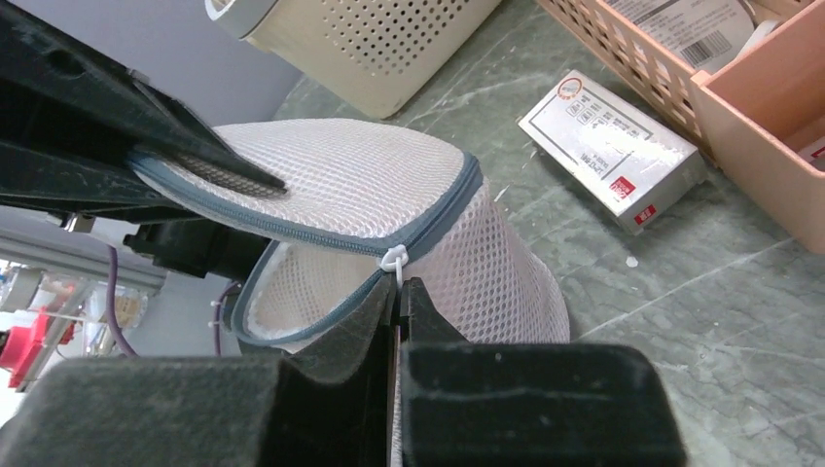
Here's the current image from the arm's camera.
Q: On the image's horizontal axis, does the small white box at (634, 162) fall left or right of the laundry bag at (385, 208)?
A: Right.
Q: I need to know whether the small white box at (634, 162) is narrow enough for fingers that open to 40 millimetres. Is it? Yes or no?
A: No.
Q: Would getting the small white box at (634, 162) to the laundry bag at (385, 208) involve moving it closer to the camera or farther from the camera?
A: Closer.
